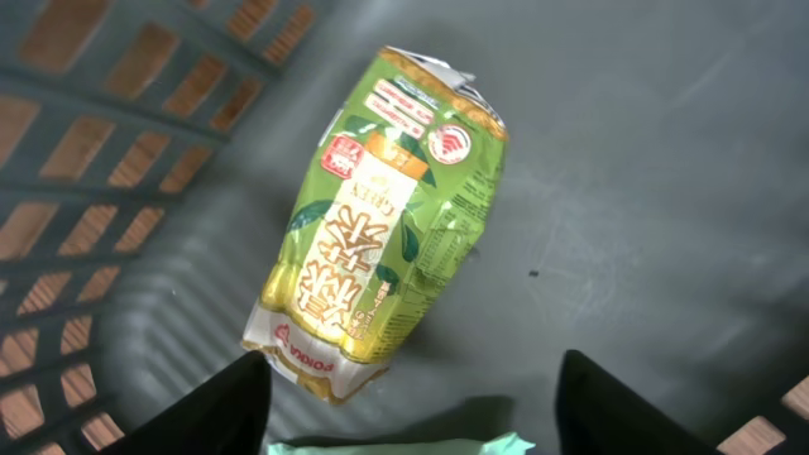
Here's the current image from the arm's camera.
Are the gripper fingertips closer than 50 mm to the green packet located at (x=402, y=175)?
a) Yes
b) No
b
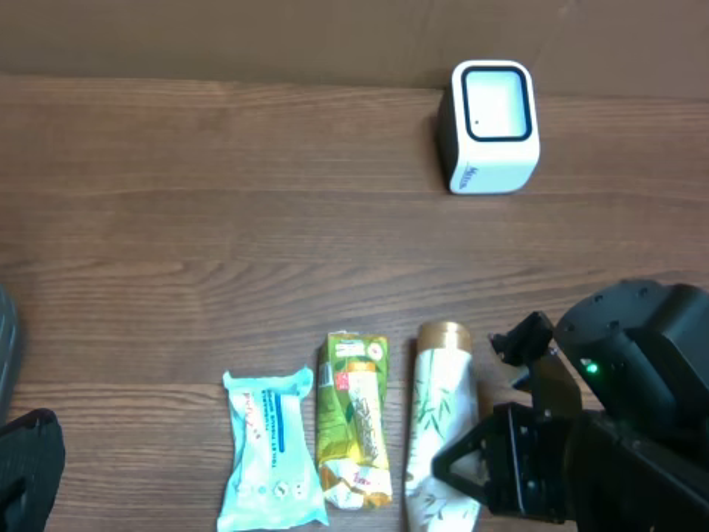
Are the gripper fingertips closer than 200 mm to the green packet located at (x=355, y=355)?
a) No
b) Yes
a
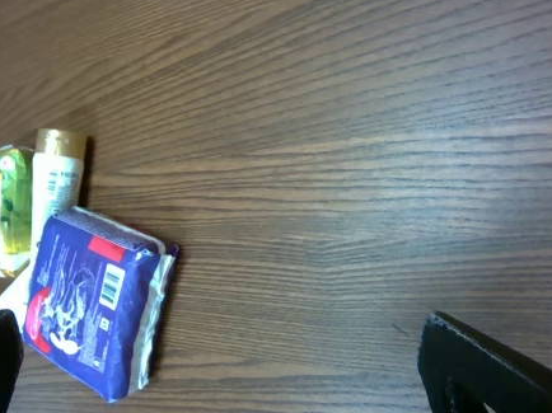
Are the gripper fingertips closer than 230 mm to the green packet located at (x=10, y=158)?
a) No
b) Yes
a
